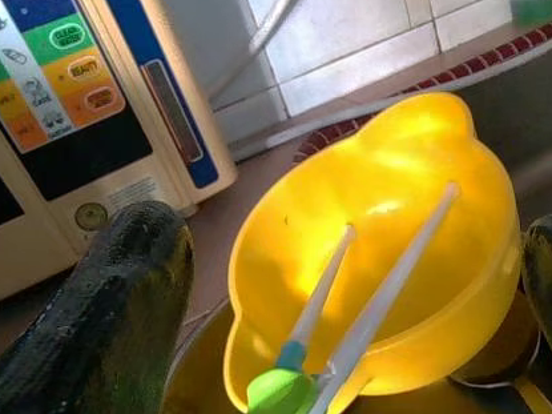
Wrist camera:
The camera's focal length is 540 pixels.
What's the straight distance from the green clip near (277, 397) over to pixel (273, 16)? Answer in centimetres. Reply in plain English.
It's about 44.0 cm.
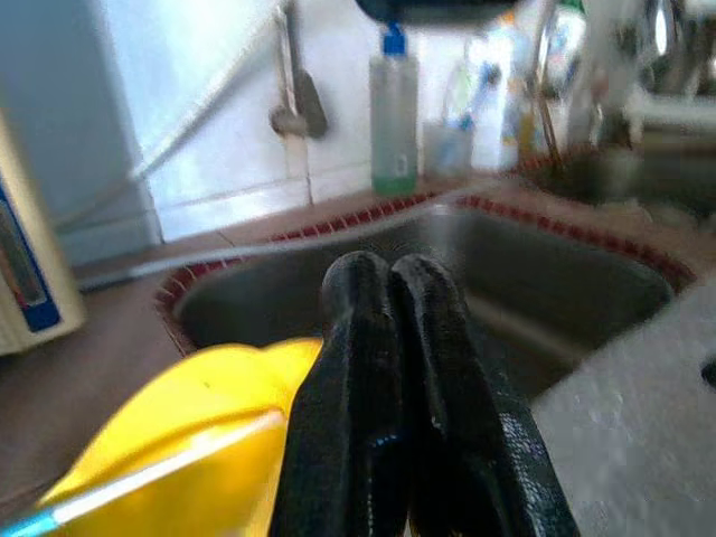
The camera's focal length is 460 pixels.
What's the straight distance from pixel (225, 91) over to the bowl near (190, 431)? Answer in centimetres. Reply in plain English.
It's about 39.3 cm.
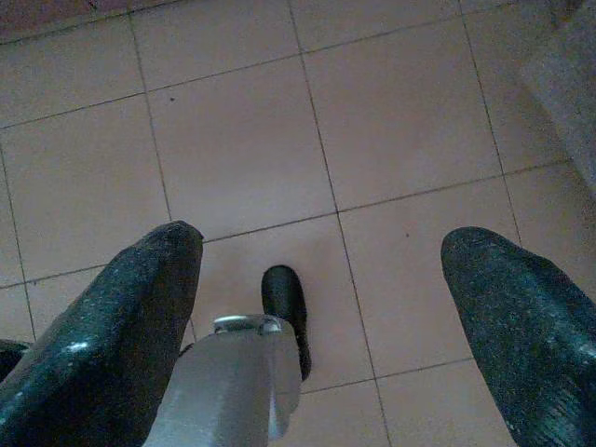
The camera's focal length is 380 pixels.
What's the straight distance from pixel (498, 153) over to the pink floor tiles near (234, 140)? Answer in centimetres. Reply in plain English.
It's about 46.7 cm.
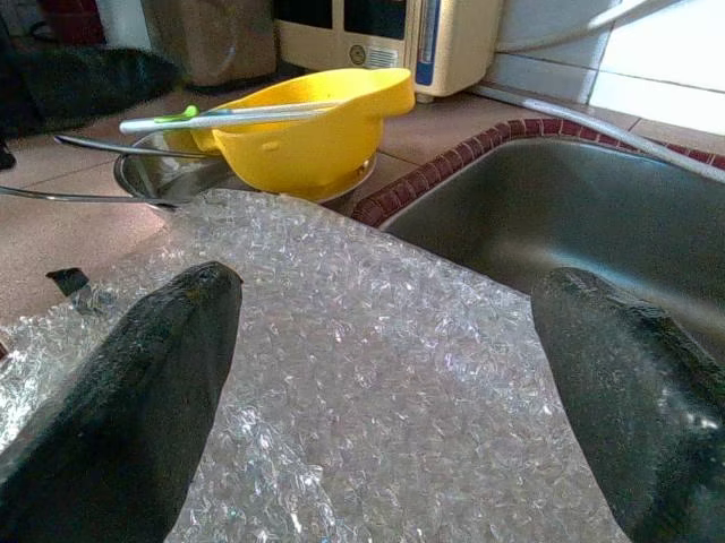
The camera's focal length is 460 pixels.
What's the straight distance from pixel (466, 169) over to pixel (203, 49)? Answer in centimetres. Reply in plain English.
It's about 29.5 cm.
